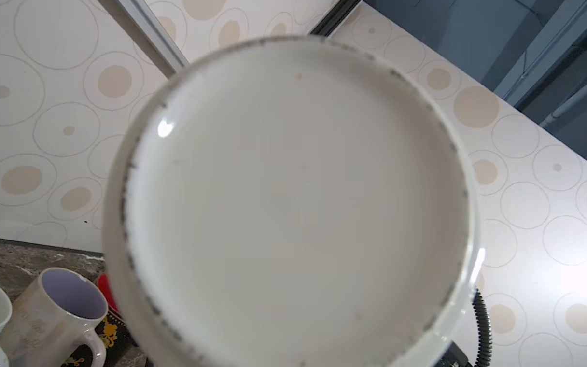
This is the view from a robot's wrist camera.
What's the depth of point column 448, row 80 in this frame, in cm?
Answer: 84.1 centimetres
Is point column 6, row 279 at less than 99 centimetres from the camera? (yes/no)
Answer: yes
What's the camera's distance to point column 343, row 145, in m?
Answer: 0.063 metres
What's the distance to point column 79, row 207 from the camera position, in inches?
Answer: 27.0 inches
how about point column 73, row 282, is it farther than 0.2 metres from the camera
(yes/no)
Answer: yes
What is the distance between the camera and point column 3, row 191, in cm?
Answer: 55.0 centimetres
